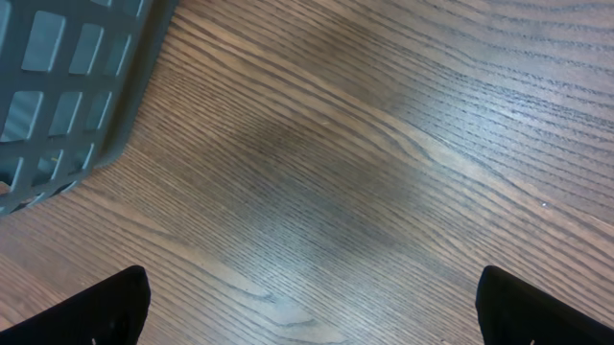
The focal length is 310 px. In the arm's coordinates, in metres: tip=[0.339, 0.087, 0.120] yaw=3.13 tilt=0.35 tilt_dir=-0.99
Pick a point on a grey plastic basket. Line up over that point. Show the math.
Grey plastic basket: pixel (62, 60)
Going straight down, the gripper lands at: (343, 191)
Offset right in the image: about -0.128 m
Offset up in the image: about 0.077 m
Image right, in the arm's axes = (cos(yaw), sin(yaw)) = (cos(3.13), sin(3.13)) = (-1.000, 0.012)
Image up, in the arm's axes = (-sin(yaw), cos(yaw)) = (-0.012, -1.000)
Move = offset right * image right + offset up * image up = -0.128 * (-1.000, 0.012) + 0.077 * (-0.012, -1.000) = (0.127, -0.079) m
New position = tip + move = (0.339, 0.087) + (0.127, -0.079) = (0.466, 0.008) m
Distance to move = sqrt(0.127^2 + (-0.079)^2) = 0.150 m
Lined up before moving (within 0.02 m)? 0.150 >= 0.02, so no
